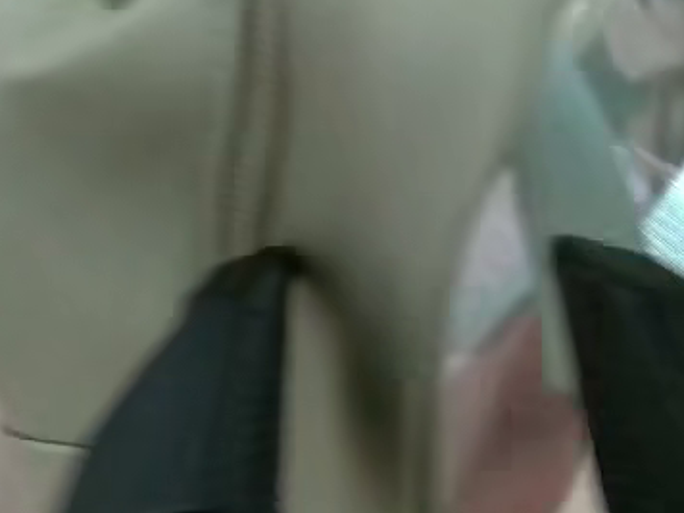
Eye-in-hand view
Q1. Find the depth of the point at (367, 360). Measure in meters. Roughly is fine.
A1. roughly 0.10 meters

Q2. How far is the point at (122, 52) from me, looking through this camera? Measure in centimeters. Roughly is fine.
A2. roughly 10 centimeters

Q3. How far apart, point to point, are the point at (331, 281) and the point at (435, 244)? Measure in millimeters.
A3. roughly 17 millimeters

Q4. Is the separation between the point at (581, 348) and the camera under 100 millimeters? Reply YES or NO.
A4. YES

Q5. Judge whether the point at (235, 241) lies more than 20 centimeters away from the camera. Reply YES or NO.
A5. NO

